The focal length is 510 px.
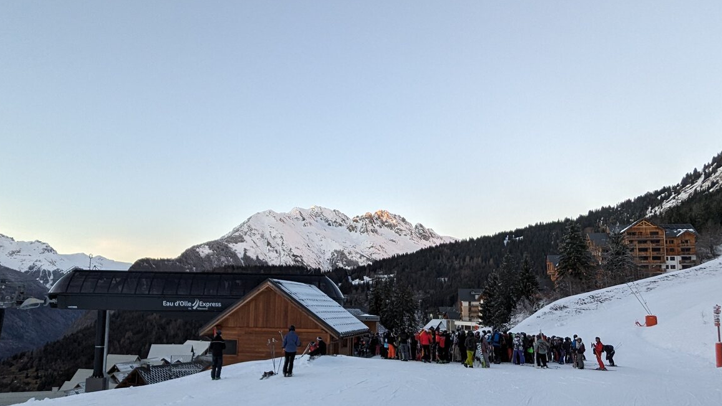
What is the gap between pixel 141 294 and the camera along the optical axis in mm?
33046

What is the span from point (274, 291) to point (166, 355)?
3952cm

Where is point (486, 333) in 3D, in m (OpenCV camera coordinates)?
(5.84, 6.22, 23.82)

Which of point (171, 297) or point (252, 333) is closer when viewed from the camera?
point (252, 333)

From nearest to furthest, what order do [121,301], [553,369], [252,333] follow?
[553,369] < [252,333] < [121,301]

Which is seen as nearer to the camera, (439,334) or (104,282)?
(439,334)

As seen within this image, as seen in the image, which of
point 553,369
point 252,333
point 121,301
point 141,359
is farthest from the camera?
point 141,359

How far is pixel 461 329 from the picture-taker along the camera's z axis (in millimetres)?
25215

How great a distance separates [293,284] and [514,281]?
44.0 meters

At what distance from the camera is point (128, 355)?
58.8 meters

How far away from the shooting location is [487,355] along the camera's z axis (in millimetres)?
20984

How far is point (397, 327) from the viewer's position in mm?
68242

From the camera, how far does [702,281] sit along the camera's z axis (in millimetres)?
45305

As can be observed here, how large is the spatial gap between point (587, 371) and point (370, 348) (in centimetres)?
1081

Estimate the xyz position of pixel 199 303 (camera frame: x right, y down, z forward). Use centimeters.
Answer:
(-1100, 695, 3410)

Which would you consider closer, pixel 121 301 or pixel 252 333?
pixel 252 333

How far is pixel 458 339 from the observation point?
2215cm

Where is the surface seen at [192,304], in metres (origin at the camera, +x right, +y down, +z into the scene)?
(-11.47, 7.03, 34.08)

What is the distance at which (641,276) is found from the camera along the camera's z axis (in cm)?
6898

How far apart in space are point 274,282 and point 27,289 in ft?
64.5

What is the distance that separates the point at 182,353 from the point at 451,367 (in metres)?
46.4

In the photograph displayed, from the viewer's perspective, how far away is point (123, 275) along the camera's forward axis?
33.7 m

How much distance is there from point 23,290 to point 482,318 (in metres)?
54.0
